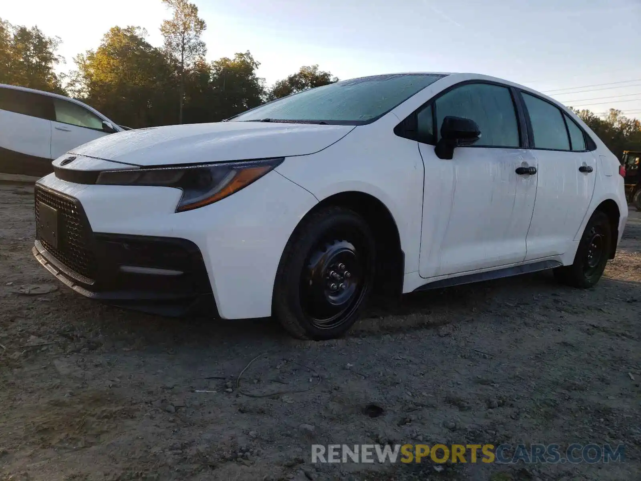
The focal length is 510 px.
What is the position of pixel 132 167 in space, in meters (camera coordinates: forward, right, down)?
(2.32, -0.86, -0.34)

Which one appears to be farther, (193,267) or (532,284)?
(532,284)

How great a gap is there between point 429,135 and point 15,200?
608 centimetres

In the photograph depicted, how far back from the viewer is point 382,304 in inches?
139

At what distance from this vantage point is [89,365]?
229 cm

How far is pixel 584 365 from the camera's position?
2.82 meters

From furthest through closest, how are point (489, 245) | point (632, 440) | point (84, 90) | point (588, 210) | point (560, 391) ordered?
point (84, 90)
point (588, 210)
point (489, 245)
point (560, 391)
point (632, 440)

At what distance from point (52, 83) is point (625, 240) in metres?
50.3

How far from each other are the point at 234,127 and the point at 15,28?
53617 mm

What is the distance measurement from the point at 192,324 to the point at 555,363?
2.03 m

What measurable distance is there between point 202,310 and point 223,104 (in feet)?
155

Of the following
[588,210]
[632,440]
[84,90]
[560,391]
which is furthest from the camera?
[84,90]

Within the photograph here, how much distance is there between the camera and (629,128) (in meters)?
77.9

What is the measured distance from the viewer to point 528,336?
3.22m

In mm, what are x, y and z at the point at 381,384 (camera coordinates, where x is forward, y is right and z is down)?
(2346, 284, 669)

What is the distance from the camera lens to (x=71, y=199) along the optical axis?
240 centimetres

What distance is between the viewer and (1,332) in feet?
8.42

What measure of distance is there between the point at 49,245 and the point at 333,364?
1.68m

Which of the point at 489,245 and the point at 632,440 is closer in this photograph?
the point at 632,440

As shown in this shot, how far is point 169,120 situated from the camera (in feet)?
137

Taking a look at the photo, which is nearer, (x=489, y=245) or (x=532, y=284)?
(x=489, y=245)

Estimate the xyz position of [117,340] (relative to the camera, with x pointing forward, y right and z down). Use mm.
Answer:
(2586, -1037, 510)

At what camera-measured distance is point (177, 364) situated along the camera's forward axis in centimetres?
239
